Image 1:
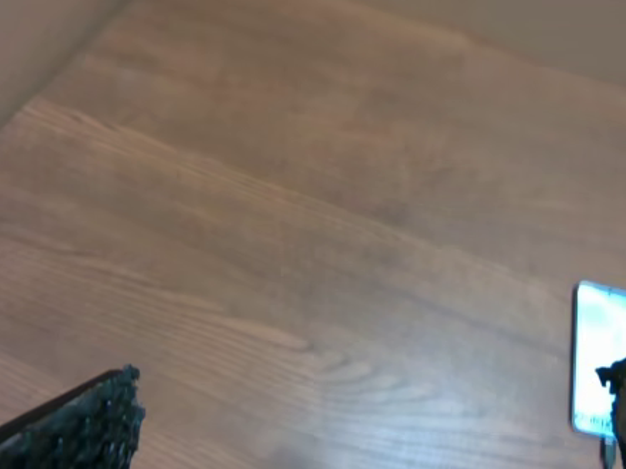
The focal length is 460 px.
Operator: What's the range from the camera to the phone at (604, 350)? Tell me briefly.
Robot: The camera is 462 millimetres from the phone at (604, 350).
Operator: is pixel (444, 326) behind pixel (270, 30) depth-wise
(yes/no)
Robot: no
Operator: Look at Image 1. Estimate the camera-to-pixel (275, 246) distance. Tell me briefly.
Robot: 527 millimetres or so.
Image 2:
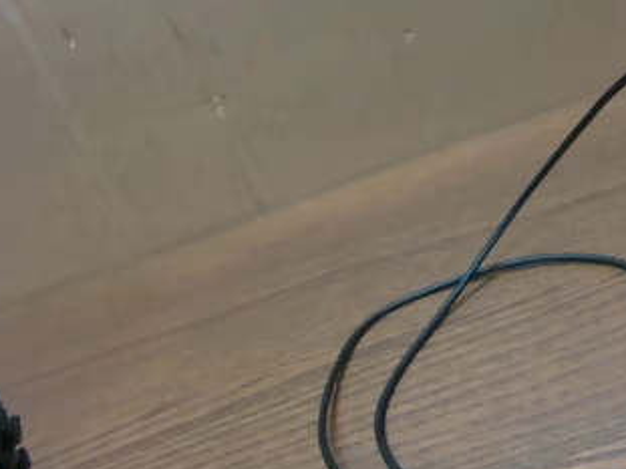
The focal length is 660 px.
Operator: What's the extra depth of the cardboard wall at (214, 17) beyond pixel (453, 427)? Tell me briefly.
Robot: Just about 254 millimetres.
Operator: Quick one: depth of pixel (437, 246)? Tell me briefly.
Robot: The camera is 480 millimetres from pixel (437, 246).
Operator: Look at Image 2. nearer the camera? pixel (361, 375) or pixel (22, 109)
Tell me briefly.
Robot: It's pixel (361, 375).
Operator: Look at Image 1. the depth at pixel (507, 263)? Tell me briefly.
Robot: The camera is 515 millimetres from pixel (507, 263).
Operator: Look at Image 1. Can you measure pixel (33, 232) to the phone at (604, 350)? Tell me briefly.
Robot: They're about 632 millimetres apart.
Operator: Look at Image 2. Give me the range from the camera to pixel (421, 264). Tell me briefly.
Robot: 469 millimetres or so.
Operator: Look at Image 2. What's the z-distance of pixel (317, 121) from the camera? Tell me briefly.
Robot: It's 626 millimetres away.
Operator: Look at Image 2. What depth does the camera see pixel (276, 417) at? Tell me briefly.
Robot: Maybe 399 millimetres.
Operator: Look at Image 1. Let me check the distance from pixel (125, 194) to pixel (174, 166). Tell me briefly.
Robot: I'd say 65 millimetres.
